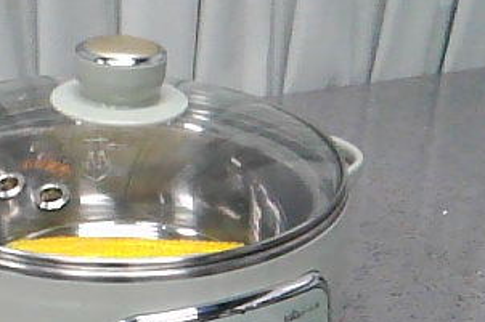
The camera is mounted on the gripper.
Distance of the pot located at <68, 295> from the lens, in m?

roughly 0.319 m

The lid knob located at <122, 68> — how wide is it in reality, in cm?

roughly 4.2 cm

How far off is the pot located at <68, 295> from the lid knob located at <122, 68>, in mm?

roughly 120 mm

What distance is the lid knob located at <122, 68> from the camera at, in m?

roughly 0.373 m

